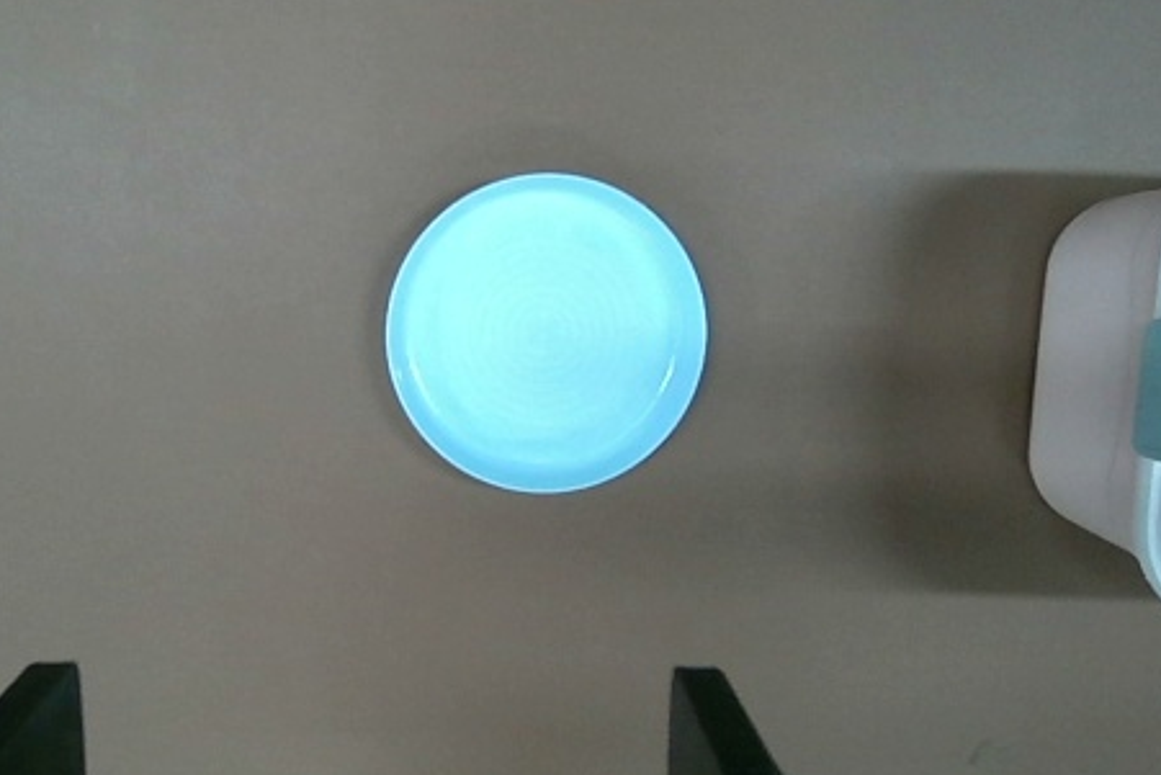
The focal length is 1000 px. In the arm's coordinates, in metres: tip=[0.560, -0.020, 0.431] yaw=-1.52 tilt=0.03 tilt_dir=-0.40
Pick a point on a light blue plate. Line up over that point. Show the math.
Light blue plate: pixel (547, 328)
Where the gripper would land: (412, 409)
Gap right in the image: about 0.080 m
Gap up in the image: about 0.045 m
Image right, in the arm's axes = (cos(yaw), sin(yaw)) = (cos(-1.52), sin(-1.52)) = (0.051, -0.999)
Image up, in the arm's axes = (-sin(yaw), cos(yaw)) = (0.999, 0.051)
Move = gap right * image right + gap up * image up = 0.080 * (0.051, -0.999) + 0.045 * (0.999, 0.051) = (0.049, -0.078) m
Goal = tip + move = (0.560, -0.020) + (0.049, -0.078) = (0.609, -0.098) m
Distance to move = sqrt(0.049^2 + (-0.078)^2) = 0.092 m
Lined up to begin with (within 0.02 m)? 0.092 >= 0.02, so no
